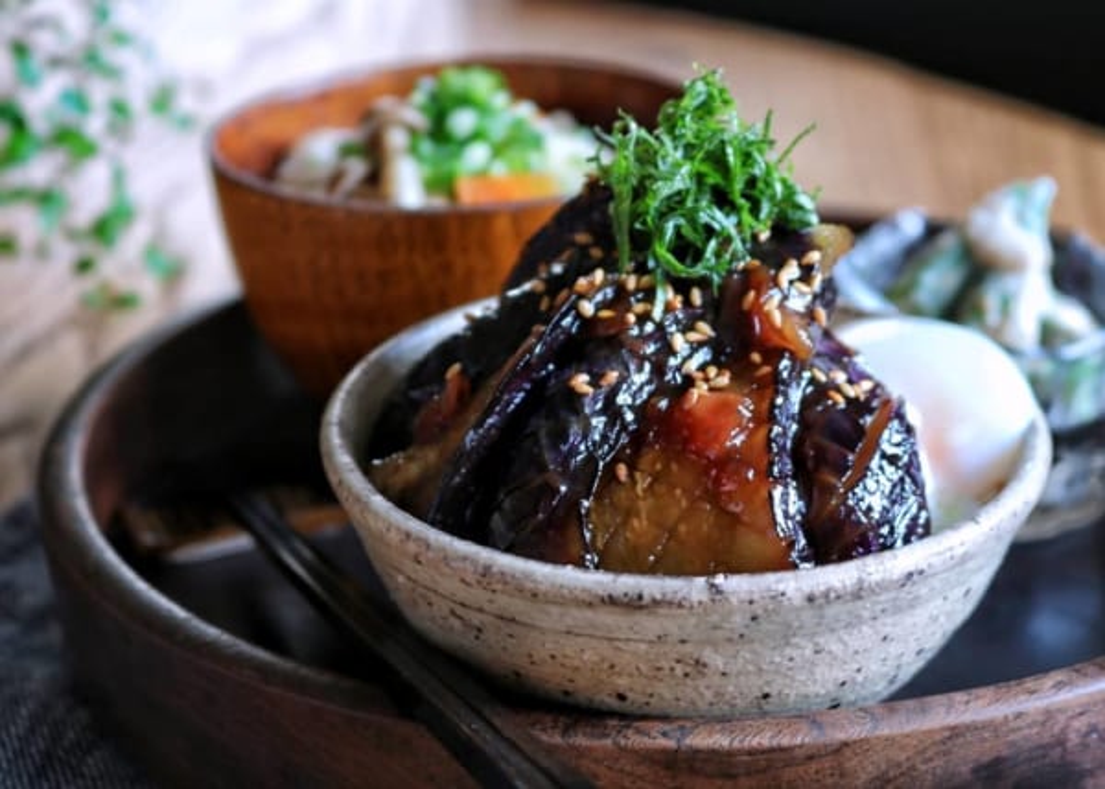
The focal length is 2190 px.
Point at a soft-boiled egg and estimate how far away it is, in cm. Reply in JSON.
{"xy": [951, 404], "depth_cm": 48.3}
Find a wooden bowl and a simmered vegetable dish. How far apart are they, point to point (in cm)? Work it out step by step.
Wooden bowl: at (367, 242), depth ≈ 57.9 cm
Simmered vegetable dish: at (663, 376), depth ≈ 45.1 cm
Offset in the image plane ≈ 8.0 cm
Depth offset = 57.9 - 45.1 = 12.8 cm
Total distance = √(offset in the image plane² + depth offset²) = √(8.0² + 12.8²) = 15.1 cm
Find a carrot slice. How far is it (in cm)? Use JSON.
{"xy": [503, 188], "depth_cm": 62.2}
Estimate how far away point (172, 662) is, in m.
0.47
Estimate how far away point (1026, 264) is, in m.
0.58
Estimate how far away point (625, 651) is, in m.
0.43
